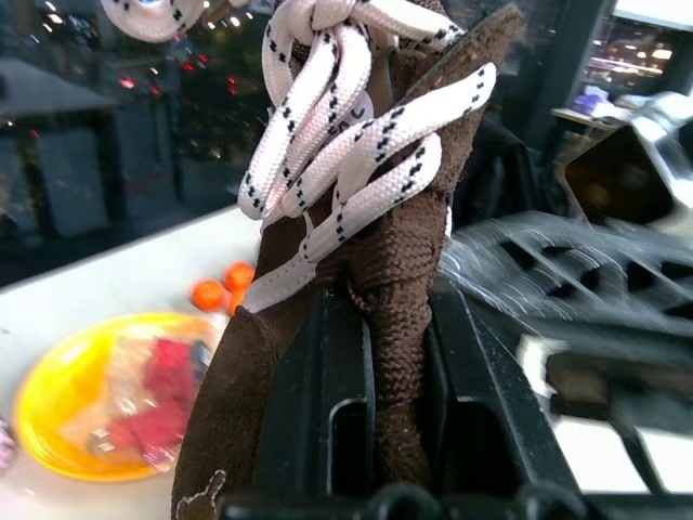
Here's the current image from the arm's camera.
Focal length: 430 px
1. Which one's nearer, the surface at 272,241 or the yellow plate @ 65,390?
Options: the yellow plate @ 65,390 | the surface at 272,241
the surface at 272,241
2. Which one's nearer, the surface at 440,60 or the surface at 182,330?
Options: the surface at 440,60 | the surface at 182,330
the surface at 440,60
3. Which one's nearer, the surface at 657,189 or the surface at 142,330?
Options: the surface at 142,330 | the surface at 657,189
the surface at 657,189
4. I'd like the distance from the camera to the surface at 588,192.
Options: 0.158 meters | 0.090 meters | 0.486 meters | 0.277 meters
0.158 meters
5. Where along the depth axis is the surface at 598,153, counting from the camera?
Options: 0.076 meters | 0.054 meters | 0.108 meters | 0.152 meters
0.152 meters
6. Based on this photo, what's the distance between the yellow plate @ 65,390 and the surface at 588,192?
Options: 0.216 meters | 0.152 meters | 0.307 meters | 0.436 meters
0.436 meters
7. Find the real distance, not the image one, between the surface at 142,330 and the surface at 598,153.
Options: 0.795 meters | 0.430 meters | 0.232 meters
0.430 meters
